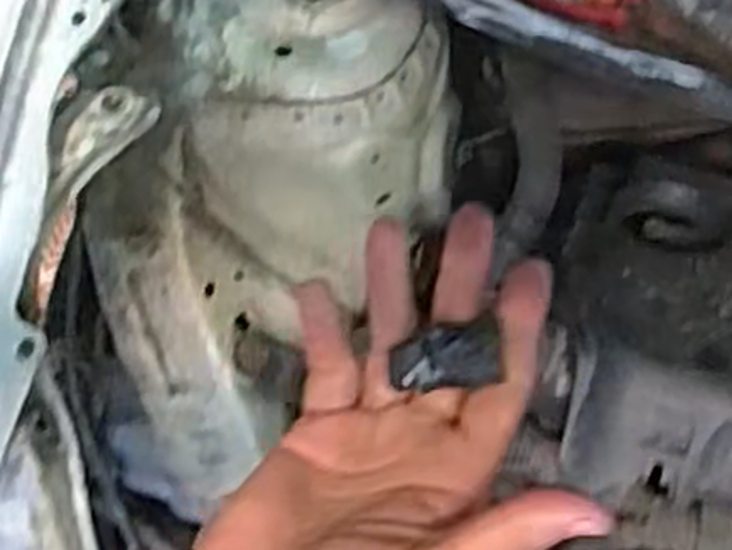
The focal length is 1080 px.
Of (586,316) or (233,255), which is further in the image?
(233,255)

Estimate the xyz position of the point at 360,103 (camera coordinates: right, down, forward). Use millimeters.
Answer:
(-4, -111, 692)

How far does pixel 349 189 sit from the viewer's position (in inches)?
29.18

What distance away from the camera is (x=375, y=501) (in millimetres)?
384

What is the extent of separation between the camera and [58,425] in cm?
63.2

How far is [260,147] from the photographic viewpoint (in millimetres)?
717

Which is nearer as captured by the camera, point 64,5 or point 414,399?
point 414,399

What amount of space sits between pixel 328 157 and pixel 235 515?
363 millimetres

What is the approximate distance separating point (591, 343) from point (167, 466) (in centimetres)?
31.8

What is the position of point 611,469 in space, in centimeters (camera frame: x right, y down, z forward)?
(13.8, 10.8, 60.6)

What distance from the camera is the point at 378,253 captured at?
1.350ft

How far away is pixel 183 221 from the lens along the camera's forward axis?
738mm

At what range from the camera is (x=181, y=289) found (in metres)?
0.739

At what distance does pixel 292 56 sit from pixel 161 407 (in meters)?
0.254

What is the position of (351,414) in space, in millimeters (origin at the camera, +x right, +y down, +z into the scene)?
(-5, 51, 417)

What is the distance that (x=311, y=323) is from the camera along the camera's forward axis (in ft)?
1.345

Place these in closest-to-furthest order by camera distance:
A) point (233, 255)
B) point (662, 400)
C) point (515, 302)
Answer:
point (515, 302), point (662, 400), point (233, 255)

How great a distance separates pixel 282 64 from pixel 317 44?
26 mm

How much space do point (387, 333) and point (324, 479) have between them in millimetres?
57

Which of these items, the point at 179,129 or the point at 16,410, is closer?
the point at 16,410

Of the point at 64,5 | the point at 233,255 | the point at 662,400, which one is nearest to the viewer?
the point at 662,400

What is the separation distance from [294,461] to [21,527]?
0.259 m

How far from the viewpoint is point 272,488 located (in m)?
0.399
